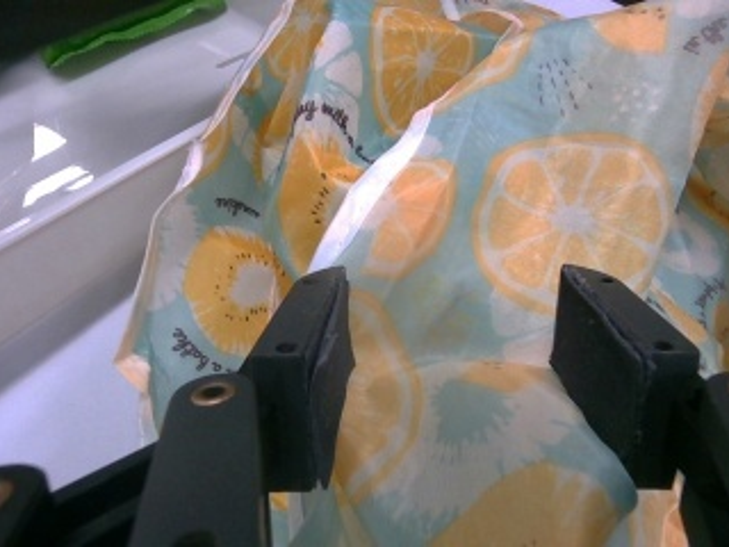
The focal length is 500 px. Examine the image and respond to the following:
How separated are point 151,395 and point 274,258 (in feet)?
0.234

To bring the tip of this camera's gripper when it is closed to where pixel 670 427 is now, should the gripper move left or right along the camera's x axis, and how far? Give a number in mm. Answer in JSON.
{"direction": "right", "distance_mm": 25}

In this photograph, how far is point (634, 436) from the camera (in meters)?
0.069

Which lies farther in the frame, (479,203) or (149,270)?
(149,270)

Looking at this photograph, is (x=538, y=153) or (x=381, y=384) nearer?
(x=381, y=384)

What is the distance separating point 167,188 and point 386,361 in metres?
0.115

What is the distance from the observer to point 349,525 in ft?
0.272

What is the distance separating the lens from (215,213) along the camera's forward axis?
16.2cm

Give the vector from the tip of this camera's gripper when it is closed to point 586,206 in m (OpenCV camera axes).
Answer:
(0.035, -0.024, 0.004)

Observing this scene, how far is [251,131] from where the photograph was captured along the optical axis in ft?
0.565

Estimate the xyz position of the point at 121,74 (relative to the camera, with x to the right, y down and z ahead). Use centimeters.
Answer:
(-11.8, -9.8, 25.1)

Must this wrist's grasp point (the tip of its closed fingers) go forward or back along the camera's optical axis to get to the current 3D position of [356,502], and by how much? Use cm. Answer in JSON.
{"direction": "back", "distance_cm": 2.9}

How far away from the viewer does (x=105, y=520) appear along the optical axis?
0.063 m

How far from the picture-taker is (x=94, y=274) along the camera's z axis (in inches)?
6.77

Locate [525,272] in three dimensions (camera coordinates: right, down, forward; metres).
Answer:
(0.036, 0.000, 0.107)

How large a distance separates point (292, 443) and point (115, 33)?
0.873 ft

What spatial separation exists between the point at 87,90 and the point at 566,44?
0.701 feet

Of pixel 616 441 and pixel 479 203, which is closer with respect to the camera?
pixel 616 441

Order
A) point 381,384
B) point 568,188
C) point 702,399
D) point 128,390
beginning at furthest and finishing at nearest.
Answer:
1. point 128,390
2. point 568,188
3. point 381,384
4. point 702,399

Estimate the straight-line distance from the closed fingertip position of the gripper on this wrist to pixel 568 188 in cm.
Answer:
4.3

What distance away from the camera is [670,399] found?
0.067 metres

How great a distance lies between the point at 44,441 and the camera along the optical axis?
144 millimetres

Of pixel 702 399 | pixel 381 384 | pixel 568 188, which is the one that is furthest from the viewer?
pixel 568 188

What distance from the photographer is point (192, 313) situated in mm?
148

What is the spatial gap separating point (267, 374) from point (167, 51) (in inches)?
10.03

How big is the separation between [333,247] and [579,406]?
5.6 centimetres

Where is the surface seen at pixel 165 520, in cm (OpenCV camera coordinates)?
(-1.9, 2.3, 4.8)
